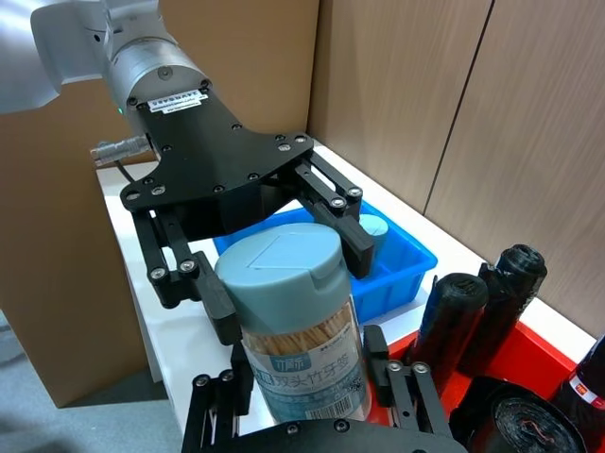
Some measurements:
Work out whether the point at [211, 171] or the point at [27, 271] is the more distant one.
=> point at [27, 271]
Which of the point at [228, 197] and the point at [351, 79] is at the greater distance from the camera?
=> point at [351, 79]
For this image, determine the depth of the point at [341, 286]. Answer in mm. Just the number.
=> 144
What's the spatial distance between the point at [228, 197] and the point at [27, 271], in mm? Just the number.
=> 777
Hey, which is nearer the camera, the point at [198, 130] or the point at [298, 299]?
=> point at [298, 299]
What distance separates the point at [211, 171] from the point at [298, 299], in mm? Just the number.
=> 72
